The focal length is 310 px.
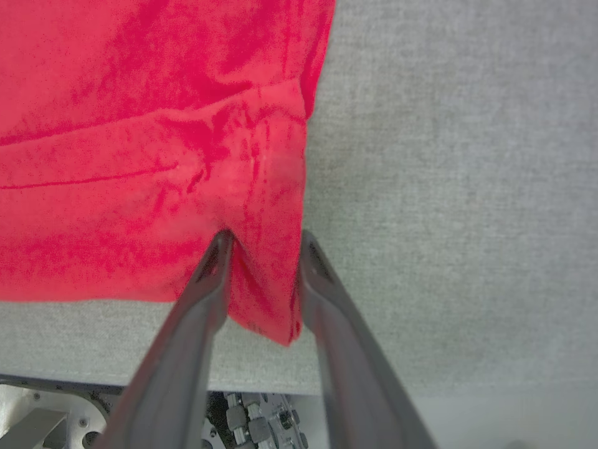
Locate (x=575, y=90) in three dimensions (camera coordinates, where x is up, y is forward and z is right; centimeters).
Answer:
(5.3, 12.9, 10.9)

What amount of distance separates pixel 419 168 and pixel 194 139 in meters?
0.087

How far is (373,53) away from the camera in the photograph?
11.7 centimetres

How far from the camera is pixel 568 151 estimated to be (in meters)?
0.132

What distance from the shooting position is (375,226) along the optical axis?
0.128 meters

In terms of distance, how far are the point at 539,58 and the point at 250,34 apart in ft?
0.367

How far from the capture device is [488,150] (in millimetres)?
128

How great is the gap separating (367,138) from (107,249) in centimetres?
11.2

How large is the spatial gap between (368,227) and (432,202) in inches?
1.06

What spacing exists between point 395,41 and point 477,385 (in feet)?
0.497

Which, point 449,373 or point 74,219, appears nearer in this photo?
point 74,219

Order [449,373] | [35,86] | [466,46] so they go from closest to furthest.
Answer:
[35,86], [466,46], [449,373]

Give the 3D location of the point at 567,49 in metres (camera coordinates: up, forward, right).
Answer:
(0.069, 0.127, 0.105)

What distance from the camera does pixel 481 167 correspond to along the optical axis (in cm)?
12.9

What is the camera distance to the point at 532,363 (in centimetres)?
14.7

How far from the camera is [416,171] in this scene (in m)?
0.126

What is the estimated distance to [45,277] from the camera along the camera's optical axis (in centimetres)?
11.3

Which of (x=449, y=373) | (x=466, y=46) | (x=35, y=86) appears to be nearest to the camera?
(x=35, y=86)

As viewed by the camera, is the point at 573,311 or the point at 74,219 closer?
the point at 74,219

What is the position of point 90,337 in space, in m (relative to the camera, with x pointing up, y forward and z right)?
(-0.052, 0.126, -0.094)

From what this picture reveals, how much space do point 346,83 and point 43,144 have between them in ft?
0.384

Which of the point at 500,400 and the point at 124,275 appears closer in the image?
the point at 124,275

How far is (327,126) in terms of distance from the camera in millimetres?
119
